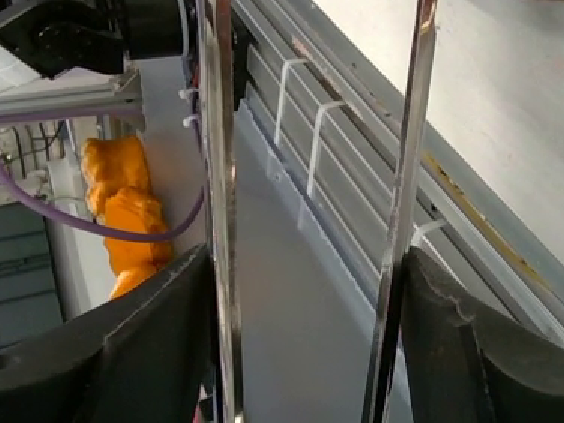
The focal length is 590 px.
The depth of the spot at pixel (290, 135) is 0.375m.
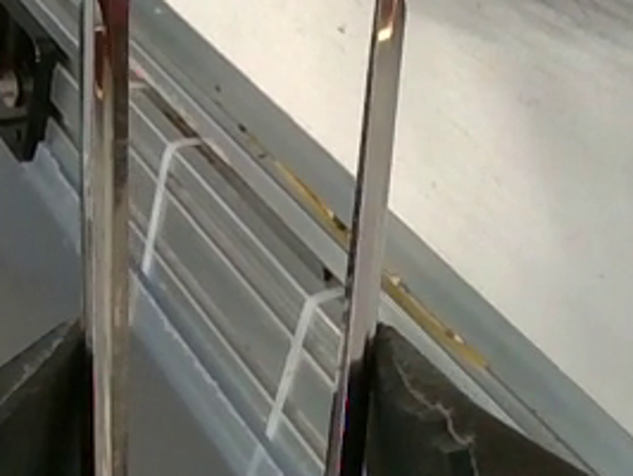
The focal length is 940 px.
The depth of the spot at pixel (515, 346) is 0.253m.
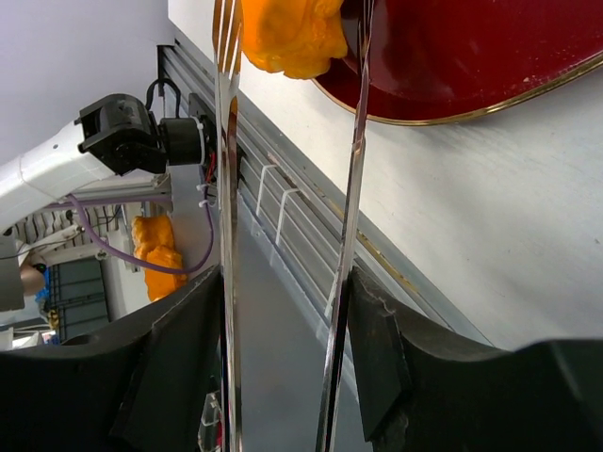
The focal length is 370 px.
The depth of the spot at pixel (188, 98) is 0.611m.
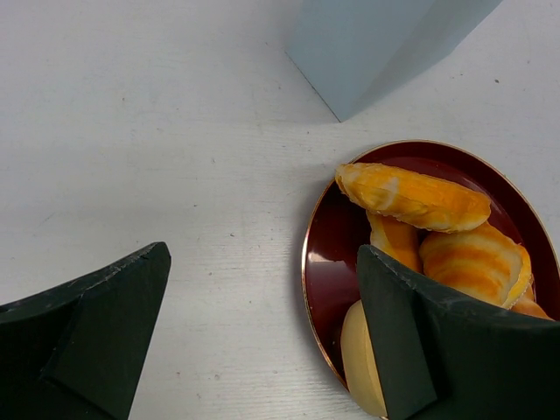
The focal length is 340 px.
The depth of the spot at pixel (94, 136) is 0.343m.
